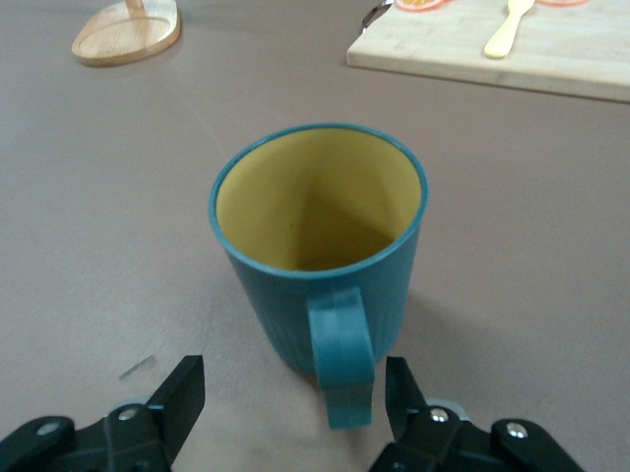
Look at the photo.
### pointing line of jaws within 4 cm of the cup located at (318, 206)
no

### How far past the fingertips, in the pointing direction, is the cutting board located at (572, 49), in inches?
around 8.3 in

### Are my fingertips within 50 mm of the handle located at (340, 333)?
no

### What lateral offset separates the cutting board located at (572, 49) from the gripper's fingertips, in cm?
24.8 cm to the right

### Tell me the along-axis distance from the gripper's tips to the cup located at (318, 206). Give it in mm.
around 48 mm

